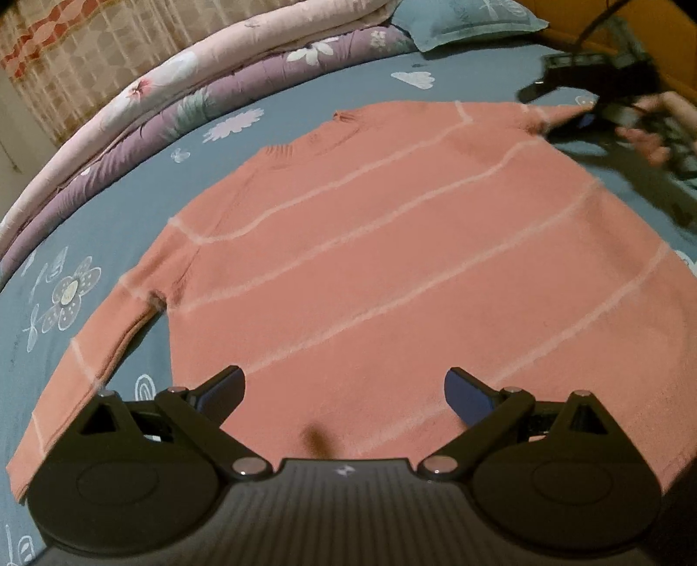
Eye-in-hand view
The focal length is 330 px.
Prompt: Between the folded purple floral quilt at x=227, y=82 and the surface at x=208, y=46, what's the distance?
Response: Close to 4.7 inches.

Prompt: dist the salmon-pink sweater at x=392, y=243 to the blue-grey bedsheet at x=130, y=217?
Response: Somewhere around 19.2 inches.

Prompt: What's the distance from my viewpoint to the surface at x=208, y=46?
Response: 22.3 inches, roughly.

Prompt: Tell me the distance between the surface at x=314, y=60 and the surface at x=304, y=409.
Response: Best guess: 31.3 inches.

Prompt: Using depth, how far is the surface at x=379, y=260 from the surface at x=80, y=166?
Response: Straight line: 36.6 inches.

Prompt: Okay, the folded purple floral quilt at x=227, y=82 versus the salmon-pink sweater at x=392, y=243: which one's closer to the camera?
Response: That would be the salmon-pink sweater.

Prompt: What's the depth of the blue-grey bedsheet at x=130, y=217 in this frame?
Response: Roughly 19.0 inches.

